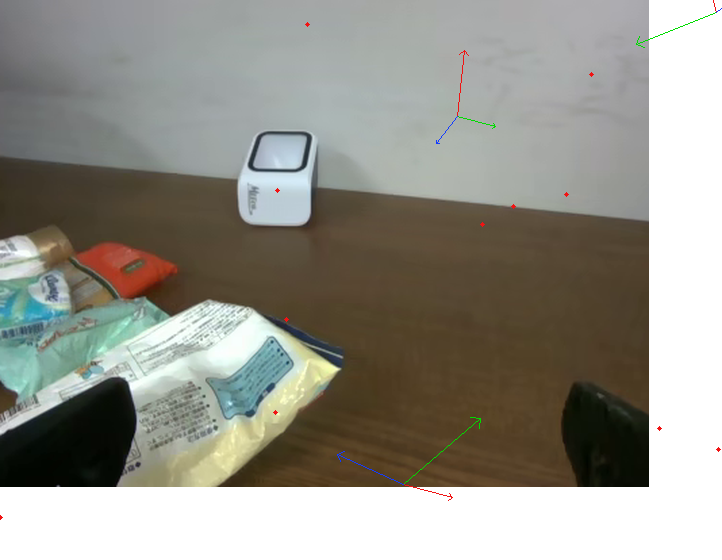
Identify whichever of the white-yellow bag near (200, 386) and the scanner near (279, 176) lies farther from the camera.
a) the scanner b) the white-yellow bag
a
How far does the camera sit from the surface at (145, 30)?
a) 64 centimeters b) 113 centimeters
a
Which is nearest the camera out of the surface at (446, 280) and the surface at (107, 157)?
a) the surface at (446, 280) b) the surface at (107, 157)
a
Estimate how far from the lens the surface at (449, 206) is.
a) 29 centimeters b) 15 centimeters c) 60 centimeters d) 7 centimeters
c
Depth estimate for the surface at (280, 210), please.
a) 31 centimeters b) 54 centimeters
b
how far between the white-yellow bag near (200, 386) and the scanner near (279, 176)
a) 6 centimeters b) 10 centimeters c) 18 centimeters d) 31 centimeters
d
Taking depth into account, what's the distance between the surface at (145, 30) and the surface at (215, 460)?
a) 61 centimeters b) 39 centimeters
a
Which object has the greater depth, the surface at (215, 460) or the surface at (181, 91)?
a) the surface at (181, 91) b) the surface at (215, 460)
a
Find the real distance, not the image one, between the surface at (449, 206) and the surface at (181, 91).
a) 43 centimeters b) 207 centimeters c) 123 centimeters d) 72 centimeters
a
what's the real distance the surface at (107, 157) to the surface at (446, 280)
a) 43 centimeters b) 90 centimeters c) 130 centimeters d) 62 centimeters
d
